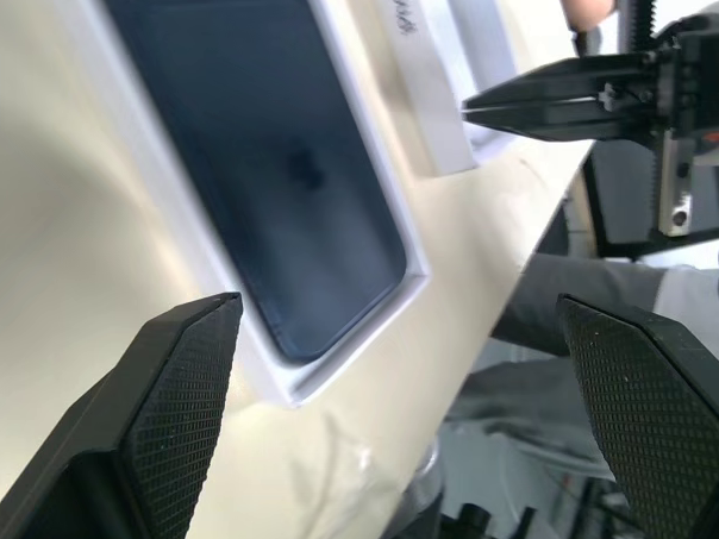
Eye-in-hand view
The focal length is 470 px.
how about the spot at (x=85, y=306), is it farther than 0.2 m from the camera no
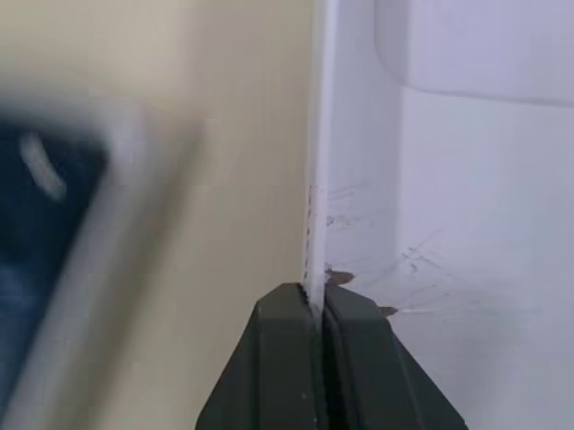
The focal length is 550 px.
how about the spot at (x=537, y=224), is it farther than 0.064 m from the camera yes
